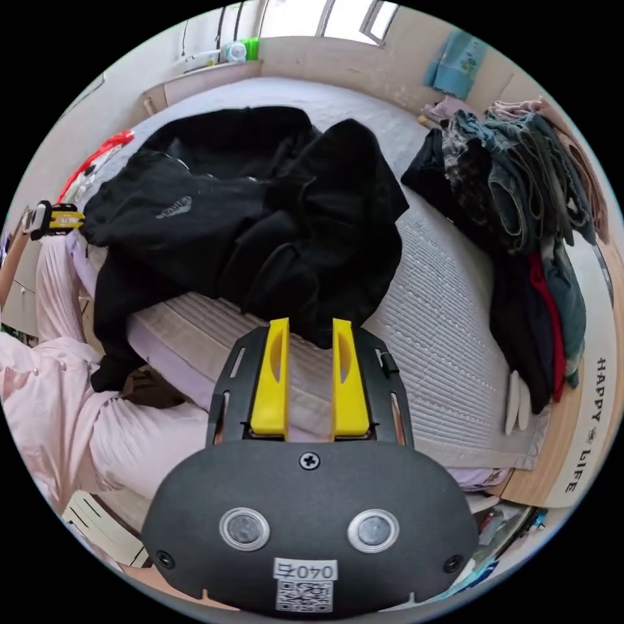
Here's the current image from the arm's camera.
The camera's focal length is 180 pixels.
(1) the depth at the spot at (240,324) (centimetres)?
Solution: 19.4
(2) Find a bed and give the pixel.
Solution: (429,324)
